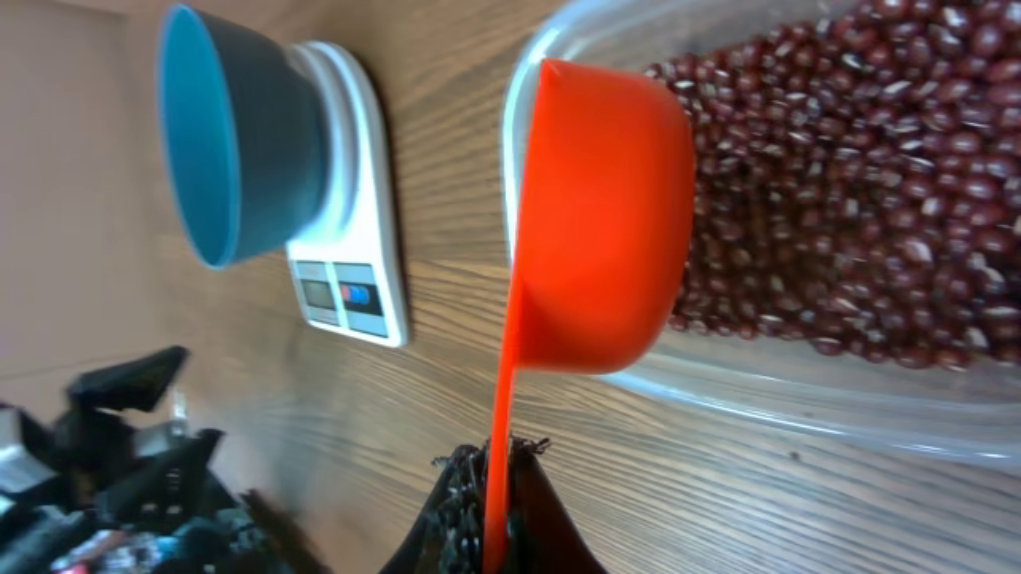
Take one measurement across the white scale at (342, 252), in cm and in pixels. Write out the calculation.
Physical size: about 21.2 cm
Edge pixels: (318, 42), (353, 335)
Size in the image = sqrt((353 - 318)^2 + (335 - 42)^2) = 295 px
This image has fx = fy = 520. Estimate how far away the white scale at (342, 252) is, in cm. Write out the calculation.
Distance from the camera = focal length * physical size / size in the image = 520 * 21.2 / 295 = 37.4 cm
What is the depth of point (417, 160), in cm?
33.8
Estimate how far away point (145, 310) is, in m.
0.997
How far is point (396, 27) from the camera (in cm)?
33.3
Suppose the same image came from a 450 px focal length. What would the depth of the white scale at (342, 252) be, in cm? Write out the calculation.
Distance from the camera = focal length * physical size / size in the image = 450 * 21.2 / 295 = 32.3 cm
